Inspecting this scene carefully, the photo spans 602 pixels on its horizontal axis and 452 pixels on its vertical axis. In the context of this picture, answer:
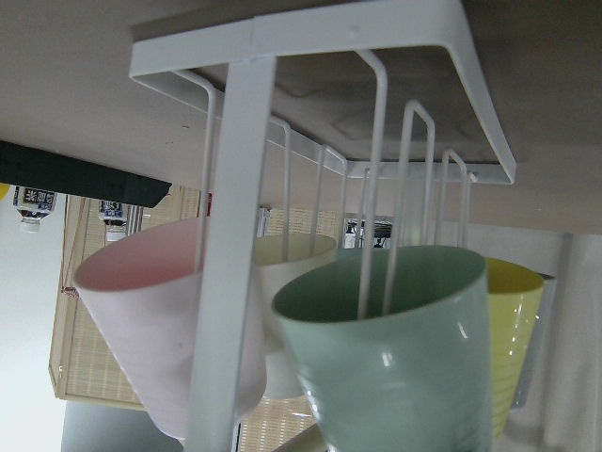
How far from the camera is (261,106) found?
14.9 cm

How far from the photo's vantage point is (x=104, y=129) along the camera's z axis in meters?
0.371

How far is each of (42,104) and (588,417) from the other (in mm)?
1486

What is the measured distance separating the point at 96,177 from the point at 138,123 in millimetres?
318

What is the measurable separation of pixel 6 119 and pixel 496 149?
388 mm

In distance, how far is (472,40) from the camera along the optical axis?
0.139 meters

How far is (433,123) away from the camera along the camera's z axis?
23.6 cm

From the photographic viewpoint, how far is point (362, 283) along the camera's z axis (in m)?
0.178

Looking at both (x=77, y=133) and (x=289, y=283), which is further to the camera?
(x=77, y=133)

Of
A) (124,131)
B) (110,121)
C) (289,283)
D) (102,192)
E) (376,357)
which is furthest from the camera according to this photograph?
(102,192)

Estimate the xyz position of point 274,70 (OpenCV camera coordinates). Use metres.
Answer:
(-0.009, -0.053, 0.147)

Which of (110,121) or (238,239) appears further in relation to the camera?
(110,121)

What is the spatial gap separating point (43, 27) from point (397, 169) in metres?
0.271

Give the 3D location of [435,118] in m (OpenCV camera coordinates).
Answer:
(0.073, -0.060, 0.237)

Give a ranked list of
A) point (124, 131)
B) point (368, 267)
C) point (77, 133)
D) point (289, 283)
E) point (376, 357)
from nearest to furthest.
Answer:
1. point (376, 357)
2. point (368, 267)
3. point (289, 283)
4. point (124, 131)
5. point (77, 133)

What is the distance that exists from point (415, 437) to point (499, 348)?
0.082 m

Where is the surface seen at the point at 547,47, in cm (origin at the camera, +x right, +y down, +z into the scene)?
(8.5, -6.2, 15.0)

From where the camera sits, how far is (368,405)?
15.3 centimetres

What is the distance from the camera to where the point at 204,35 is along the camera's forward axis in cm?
15.6

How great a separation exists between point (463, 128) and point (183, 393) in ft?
0.663

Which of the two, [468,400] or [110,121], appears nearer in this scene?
[468,400]

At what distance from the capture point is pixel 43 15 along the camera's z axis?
169 mm

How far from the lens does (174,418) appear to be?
0.638 feet
